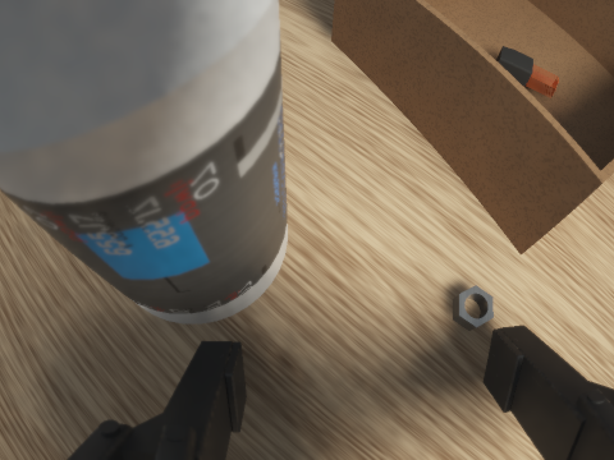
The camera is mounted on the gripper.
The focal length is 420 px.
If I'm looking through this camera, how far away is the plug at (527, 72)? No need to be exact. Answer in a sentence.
The scene depth at the plug at (527, 72) is 169mm.
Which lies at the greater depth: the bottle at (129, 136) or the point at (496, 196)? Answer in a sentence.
Of the bottle at (129, 136) and the point at (496, 196), the more distant from the viewpoint is the point at (496, 196).
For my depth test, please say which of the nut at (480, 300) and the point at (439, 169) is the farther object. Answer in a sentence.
Of the nut at (480, 300) and the point at (439, 169), the more distant from the viewpoint is the point at (439, 169).
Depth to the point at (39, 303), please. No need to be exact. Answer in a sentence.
Looking through the camera, the point at (39, 303) is about 132mm away.
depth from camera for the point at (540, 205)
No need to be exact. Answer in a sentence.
Along the camera's viewing axis, the point at (540, 205) is 124mm out.
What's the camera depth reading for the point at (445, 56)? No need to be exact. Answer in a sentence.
In camera coordinates, the point at (445, 56) has a depth of 130mm.
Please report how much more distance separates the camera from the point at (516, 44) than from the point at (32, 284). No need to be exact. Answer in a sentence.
Measured from the camera, the point at (516, 44) sits behind the point at (32, 284) by 60mm.
